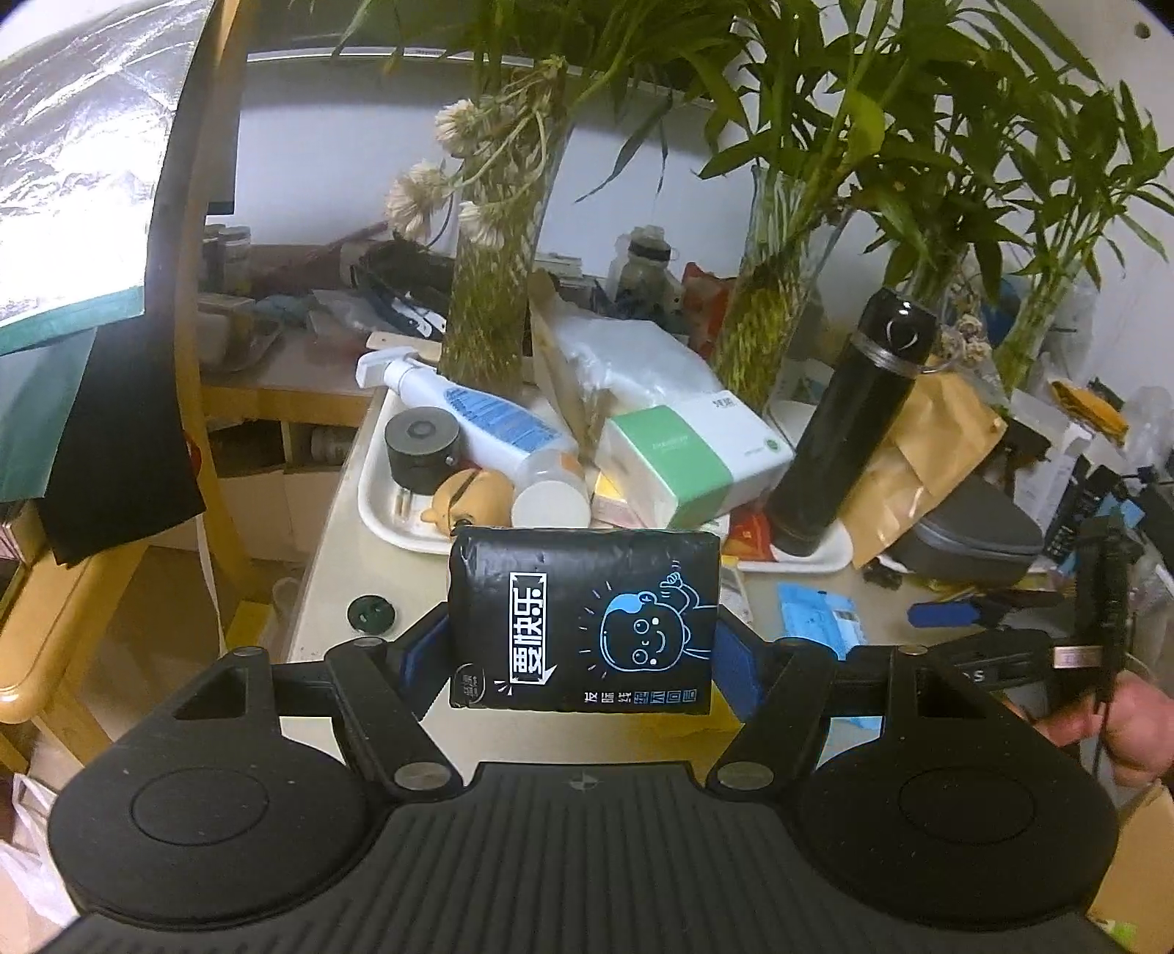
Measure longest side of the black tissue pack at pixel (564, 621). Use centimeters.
6.4 centimeters.

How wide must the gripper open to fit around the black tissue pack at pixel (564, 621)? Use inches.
Maybe 1.7 inches.

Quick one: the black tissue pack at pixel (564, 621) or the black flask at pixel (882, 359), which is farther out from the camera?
The black flask, I'd say.

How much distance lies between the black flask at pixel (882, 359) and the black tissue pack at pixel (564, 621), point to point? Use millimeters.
That's roughly 344 millimeters.

